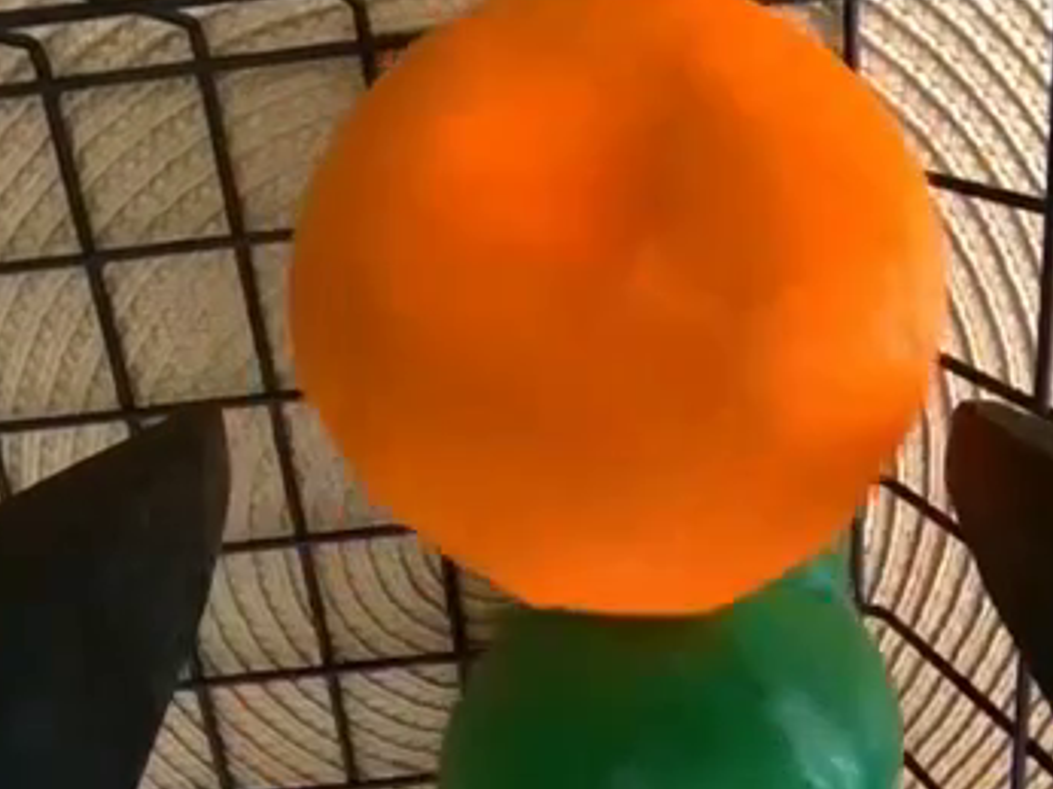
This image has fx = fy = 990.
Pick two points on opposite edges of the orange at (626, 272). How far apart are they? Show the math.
True span ~ 7.4 cm
Endpoints: (451, 553), (784, 21)
Span in the image = sqrt((784 - 451)**2 + (553 - 21)**2) = 628 px
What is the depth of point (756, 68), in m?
0.110
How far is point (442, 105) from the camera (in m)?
0.111
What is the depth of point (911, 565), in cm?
18.8
